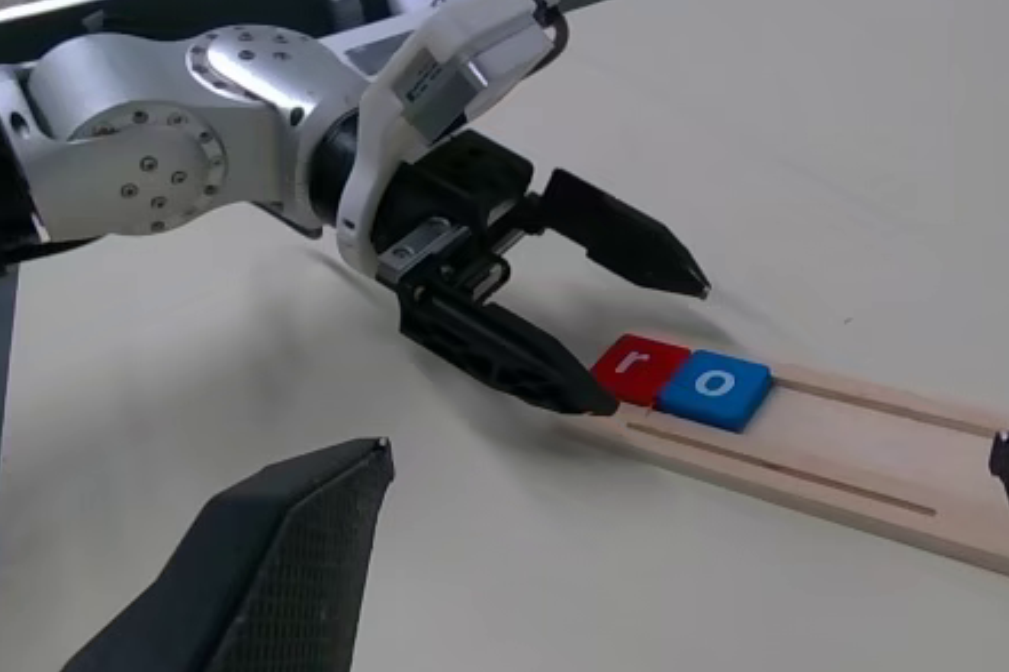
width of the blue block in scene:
0.033 m.
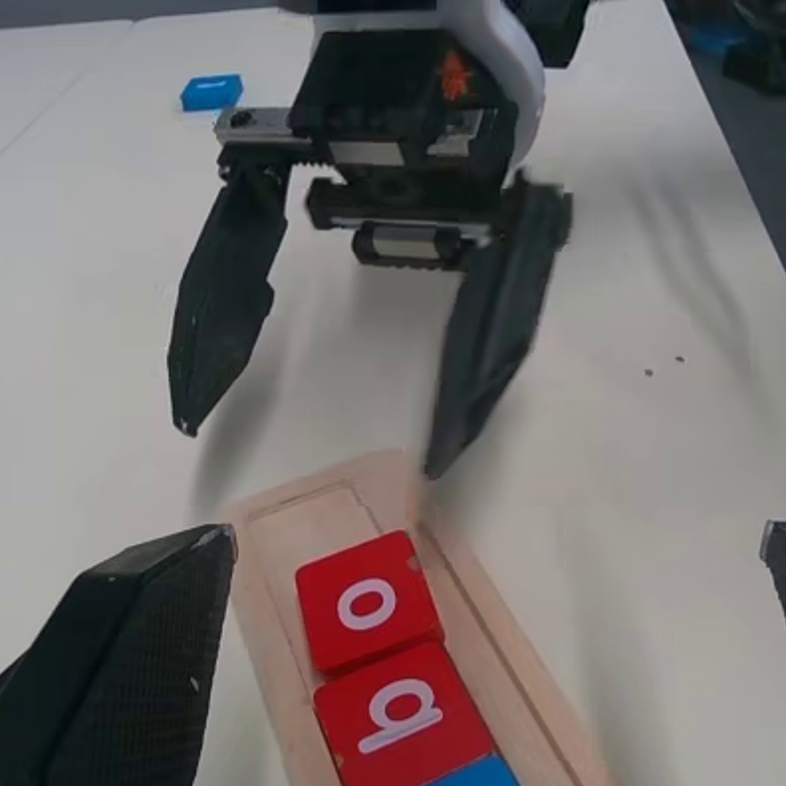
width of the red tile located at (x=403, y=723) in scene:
0.032 m.
